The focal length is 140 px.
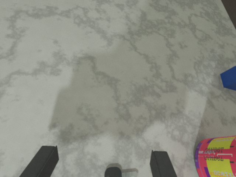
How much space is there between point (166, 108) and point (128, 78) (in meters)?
0.070

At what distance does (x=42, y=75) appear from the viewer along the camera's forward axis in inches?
6.69

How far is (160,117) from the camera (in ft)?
0.622

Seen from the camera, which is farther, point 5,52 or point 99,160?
point 5,52

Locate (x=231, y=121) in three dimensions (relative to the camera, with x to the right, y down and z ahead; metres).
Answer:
(0.183, 0.053, 0.220)

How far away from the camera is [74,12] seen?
22.8 cm

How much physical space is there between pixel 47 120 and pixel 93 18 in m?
0.181

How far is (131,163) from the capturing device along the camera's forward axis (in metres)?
0.155

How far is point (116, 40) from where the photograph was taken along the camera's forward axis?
0.746 ft

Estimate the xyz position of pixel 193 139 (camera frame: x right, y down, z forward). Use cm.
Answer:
(10.4, 7.0, 18.9)

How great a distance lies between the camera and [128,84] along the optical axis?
198 millimetres

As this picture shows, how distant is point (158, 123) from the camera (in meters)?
0.184

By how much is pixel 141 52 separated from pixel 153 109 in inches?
3.96

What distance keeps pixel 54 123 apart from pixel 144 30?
220 mm

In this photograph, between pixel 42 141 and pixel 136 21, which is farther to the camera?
pixel 136 21

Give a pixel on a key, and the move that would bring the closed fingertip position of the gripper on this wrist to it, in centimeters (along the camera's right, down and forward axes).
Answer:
(118, 173), offset (1.2, 3.2, 2.6)

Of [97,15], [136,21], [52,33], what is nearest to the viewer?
[52,33]

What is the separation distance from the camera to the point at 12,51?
172mm
